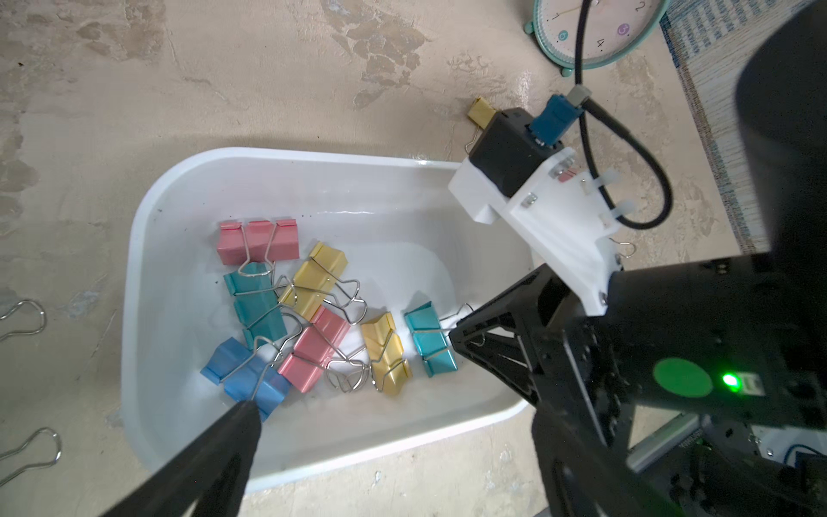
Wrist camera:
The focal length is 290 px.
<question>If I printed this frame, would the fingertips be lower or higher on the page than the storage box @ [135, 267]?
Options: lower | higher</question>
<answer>lower</answer>
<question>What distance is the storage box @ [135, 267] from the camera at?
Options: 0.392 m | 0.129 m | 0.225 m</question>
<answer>0.129 m</answer>
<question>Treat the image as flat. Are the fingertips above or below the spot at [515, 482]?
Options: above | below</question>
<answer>above</answer>
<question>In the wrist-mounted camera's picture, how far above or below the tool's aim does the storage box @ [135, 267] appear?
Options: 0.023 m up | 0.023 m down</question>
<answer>0.023 m up</answer>
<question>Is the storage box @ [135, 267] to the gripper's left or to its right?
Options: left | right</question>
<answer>left</answer>
